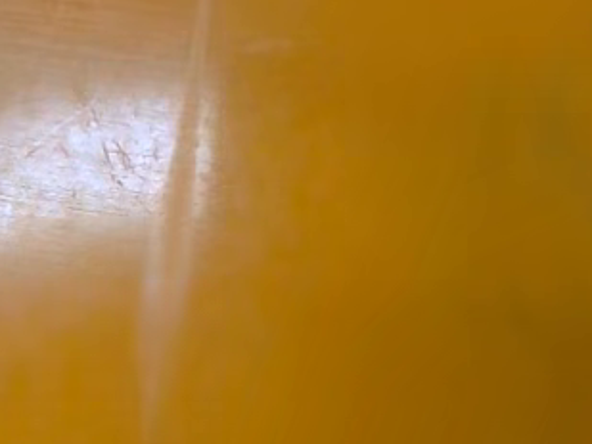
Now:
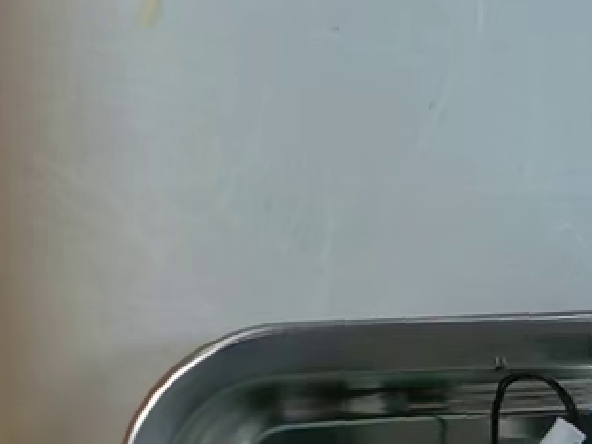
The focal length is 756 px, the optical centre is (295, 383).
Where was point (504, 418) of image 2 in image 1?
out of view
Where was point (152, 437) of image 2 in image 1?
out of view
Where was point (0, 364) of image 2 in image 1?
out of view
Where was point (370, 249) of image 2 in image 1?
out of view
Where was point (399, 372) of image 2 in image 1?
out of view
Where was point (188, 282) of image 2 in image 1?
out of view
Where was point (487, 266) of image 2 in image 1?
out of view
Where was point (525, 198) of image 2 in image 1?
out of view
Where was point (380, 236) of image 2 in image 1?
out of view
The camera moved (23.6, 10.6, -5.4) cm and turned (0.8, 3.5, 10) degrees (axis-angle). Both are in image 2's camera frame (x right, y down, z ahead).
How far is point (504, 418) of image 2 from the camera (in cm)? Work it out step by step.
In image 1: out of view, so can't triangulate
Depth ~ 20.0 cm
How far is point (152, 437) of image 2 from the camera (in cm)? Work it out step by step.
In image 1: out of view, so can't triangulate
Depth ~ 16.4 cm
